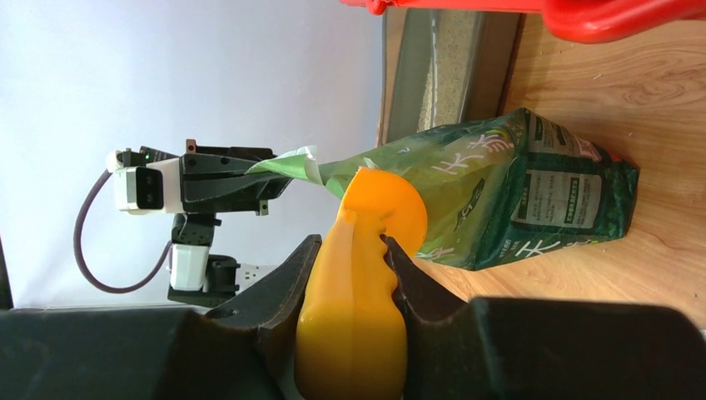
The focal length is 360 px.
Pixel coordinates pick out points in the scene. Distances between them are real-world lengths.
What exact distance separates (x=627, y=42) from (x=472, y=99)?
0.159 metres

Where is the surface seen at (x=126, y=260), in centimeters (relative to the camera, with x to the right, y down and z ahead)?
(-61.3, 17.2, 97.7)

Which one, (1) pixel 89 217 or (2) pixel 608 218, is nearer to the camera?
(2) pixel 608 218

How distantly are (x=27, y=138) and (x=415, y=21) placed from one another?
0.915m

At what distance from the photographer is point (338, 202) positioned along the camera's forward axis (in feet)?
3.532

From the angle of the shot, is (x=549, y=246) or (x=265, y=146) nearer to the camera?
(x=549, y=246)

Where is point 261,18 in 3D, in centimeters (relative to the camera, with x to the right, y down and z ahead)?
(-21.7, -44.4, 88.1)

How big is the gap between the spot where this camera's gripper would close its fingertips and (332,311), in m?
0.077

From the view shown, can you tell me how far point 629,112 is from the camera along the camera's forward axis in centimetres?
30.4

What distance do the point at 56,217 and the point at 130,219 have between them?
0.168m

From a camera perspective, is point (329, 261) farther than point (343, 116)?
No

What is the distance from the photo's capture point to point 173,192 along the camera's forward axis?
1.205ft

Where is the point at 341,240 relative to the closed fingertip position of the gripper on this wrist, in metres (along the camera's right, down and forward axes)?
(0.003, -0.004, -0.031)

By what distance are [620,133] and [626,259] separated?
10.9 centimetres

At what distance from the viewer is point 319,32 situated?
92.1 cm

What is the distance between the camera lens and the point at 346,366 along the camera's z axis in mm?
69

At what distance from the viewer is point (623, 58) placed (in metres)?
0.310

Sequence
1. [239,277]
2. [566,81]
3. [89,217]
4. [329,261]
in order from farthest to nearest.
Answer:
[89,217], [239,277], [566,81], [329,261]

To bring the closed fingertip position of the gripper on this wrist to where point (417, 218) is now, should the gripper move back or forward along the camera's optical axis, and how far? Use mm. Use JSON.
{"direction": "forward", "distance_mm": 28}

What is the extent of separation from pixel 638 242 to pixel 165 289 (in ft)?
3.522

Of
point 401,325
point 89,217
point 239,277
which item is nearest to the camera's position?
point 401,325

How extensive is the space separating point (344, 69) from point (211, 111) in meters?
0.364

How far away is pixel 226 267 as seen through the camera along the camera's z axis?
71.2 cm

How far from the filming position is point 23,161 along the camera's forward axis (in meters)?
0.845

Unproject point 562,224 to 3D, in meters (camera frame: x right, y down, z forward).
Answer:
(0.183, 0.023, 0.304)

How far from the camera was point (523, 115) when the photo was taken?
303 millimetres

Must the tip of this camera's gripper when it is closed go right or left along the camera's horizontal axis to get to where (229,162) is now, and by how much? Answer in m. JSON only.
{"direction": "left", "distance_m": 0.119}
